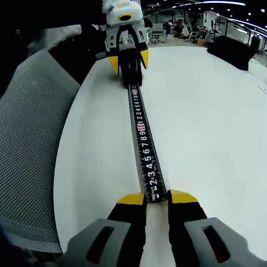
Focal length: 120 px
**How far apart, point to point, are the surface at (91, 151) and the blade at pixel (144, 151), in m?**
Just about 0.09 metres.

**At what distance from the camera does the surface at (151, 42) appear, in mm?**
Looks like 3300 millimetres.

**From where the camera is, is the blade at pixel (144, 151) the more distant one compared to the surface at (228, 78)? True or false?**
false

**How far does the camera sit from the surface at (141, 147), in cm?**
Roughly 15 centimetres from the viewpoint.

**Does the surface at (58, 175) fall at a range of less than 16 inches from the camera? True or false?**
true

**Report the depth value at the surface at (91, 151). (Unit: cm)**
Looks like 18 centimetres.

